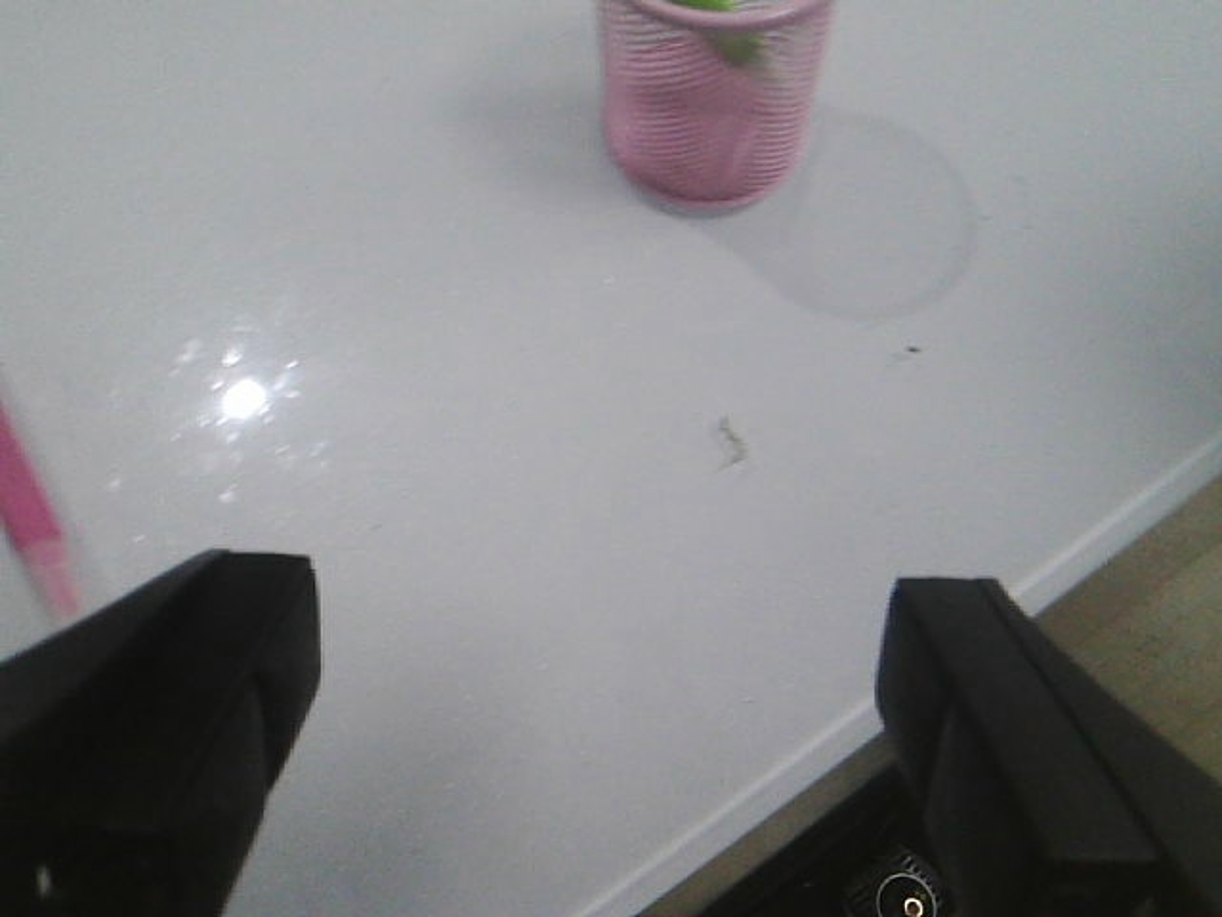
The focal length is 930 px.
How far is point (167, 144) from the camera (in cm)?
37.4
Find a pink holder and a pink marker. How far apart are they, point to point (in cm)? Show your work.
Pink holder: at (707, 86), depth: about 29.8 cm
Pink marker: at (27, 514), depth: about 31.0 cm
Gap in the image plane: about 26.1 cm
Depth gap = 31.0 - 29.8 = 1.2 cm
Total distance = sqrt(gap in the image plane^2 + depth gap^2) = sqrt(26.1^2 + 1.2^2) = 26.1 cm
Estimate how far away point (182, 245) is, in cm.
35.7
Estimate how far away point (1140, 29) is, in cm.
38.8
